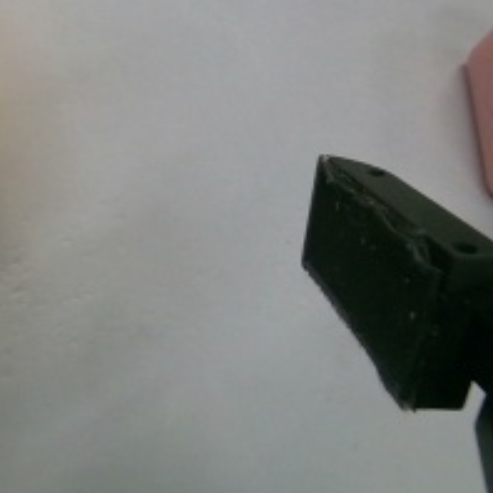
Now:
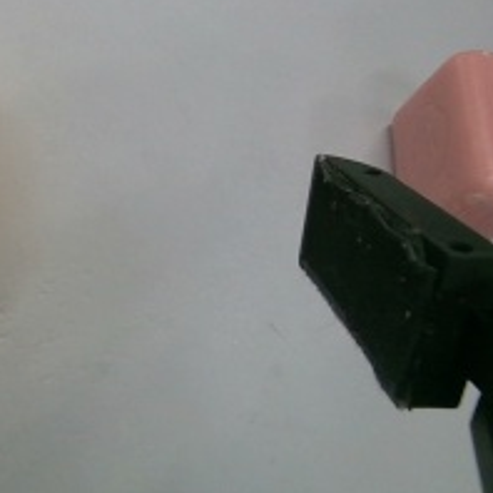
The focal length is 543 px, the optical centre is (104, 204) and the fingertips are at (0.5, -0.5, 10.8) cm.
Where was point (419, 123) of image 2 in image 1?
out of view
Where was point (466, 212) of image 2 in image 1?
out of view
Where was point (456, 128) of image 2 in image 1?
out of view
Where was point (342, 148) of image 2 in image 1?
[409, 89]
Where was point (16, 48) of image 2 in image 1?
out of view
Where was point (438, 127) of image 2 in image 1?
out of view
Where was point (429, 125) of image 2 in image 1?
out of view
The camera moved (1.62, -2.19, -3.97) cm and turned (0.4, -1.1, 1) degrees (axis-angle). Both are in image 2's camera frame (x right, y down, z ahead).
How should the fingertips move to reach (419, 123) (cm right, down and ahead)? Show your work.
Same point in image 1: out of view, so can't triangulate
Estimated depth ~ 23.9 cm
Right of the camera = (x - centre x) * depth / focal length = (419 - 104) * 23.9 / 543 = 13.9 cm
Down from the camera = (y - centre y) * depth / focal length = (123 - 204) * 23.9 / 543 = -3.6 cm
From the fingertips = (right, down, depth) - fingertips = (13.9, -3.6, 23.9) - (0.5, -0.5, 10.8) = (13.4, -3.1, 13.1) cm
Would the fingertips close on that exact spot? no
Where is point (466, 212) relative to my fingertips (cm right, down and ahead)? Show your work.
Same point in image 1: out of view, so can't triangulate
Estimated depth ~ 20.0 cm
Right of the camera ~ 13.5 cm
Down from the camera ~ 0.3 cm
From the fingertips = (right, down, depth) - fingertips = (13.5, 0.3, 20.0) - (0.5, -0.5, 10.8) = (13.0, 0.8, 9.2) cm
Would the fingertips close on that exact spot? no
